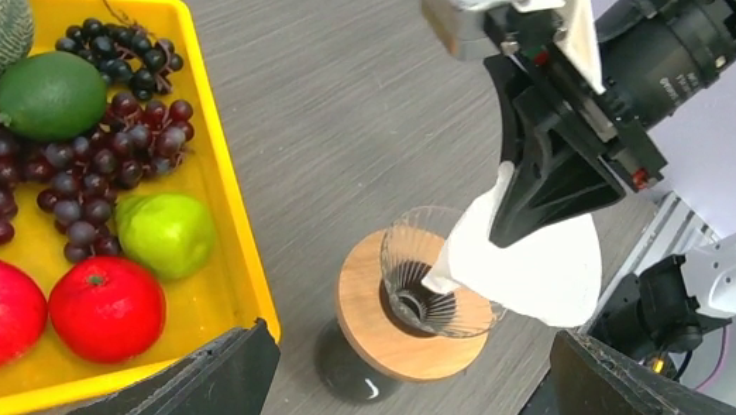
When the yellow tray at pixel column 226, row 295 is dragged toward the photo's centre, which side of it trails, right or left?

Left

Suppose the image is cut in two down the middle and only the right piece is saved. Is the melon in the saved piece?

No

